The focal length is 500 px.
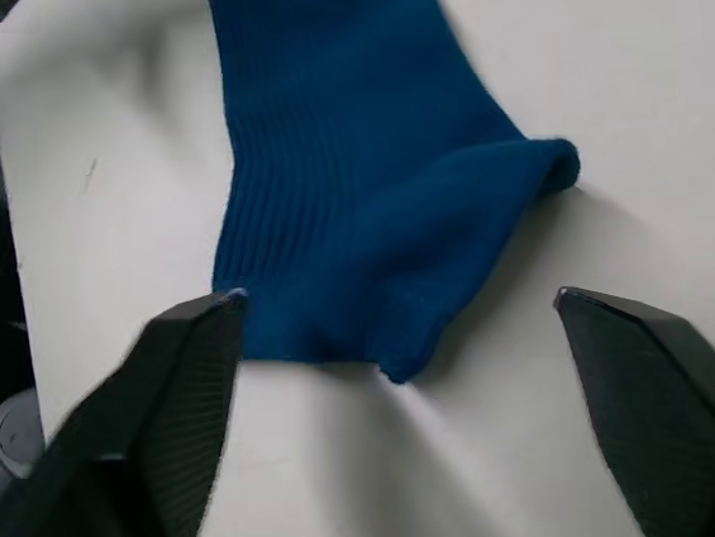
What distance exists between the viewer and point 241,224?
0.149 meters

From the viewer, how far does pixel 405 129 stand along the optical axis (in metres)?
0.140

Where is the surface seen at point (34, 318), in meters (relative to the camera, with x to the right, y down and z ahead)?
(-0.115, 0.018, 0.175)

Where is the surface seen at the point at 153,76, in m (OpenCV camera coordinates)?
(-0.085, -0.080, 0.203)

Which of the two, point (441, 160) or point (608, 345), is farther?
point (441, 160)

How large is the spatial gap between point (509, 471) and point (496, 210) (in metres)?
0.056

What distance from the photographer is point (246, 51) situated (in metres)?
0.180

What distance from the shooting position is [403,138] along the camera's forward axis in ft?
0.454

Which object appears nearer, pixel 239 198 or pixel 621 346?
pixel 621 346

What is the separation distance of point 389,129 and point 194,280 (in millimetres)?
75

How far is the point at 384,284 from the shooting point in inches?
4.65

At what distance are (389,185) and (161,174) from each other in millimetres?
92

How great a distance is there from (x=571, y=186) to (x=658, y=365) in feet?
0.208

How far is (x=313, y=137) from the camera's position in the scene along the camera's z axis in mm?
152

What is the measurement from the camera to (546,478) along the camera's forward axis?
9.9cm

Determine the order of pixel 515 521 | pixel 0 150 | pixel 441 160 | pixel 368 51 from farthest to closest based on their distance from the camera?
pixel 0 150
pixel 368 51
pixel 441 160
pixel 515 521

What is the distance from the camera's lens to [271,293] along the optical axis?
138 mm

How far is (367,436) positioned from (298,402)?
0.020 metres

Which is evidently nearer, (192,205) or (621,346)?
(621,346)

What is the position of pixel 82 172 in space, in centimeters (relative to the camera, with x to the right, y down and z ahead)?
(-11.1, -3.8, 19.7)

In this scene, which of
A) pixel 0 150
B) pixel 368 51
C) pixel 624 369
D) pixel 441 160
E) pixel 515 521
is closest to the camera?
pixel 624 369

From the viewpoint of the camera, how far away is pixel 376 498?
0.111 metres

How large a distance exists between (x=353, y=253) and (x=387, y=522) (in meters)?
0.061
